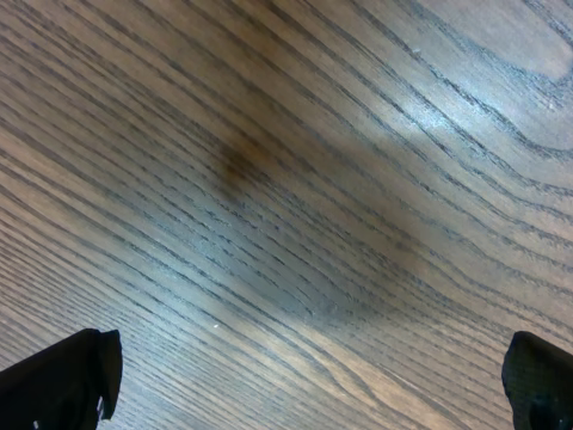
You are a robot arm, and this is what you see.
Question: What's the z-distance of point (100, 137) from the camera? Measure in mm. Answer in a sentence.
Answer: Point (100, 137) sits 129 millimeters from the camera.

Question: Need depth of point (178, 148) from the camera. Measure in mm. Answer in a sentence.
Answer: The distance from the camera to point (178, 148) is 128 millimeters.

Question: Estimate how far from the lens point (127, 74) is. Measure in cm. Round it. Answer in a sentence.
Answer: The distance from the camera to point (127, 74) is 12 centimeters.

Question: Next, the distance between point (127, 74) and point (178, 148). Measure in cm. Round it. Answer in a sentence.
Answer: distance from point (127, 74) to point (178, 148) is roughly 3 centimeters

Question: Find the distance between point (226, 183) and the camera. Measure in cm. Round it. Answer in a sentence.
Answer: The camera sees point (226, 183) at a depth of 13 centimeters.

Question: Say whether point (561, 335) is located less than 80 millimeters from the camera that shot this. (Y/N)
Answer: N

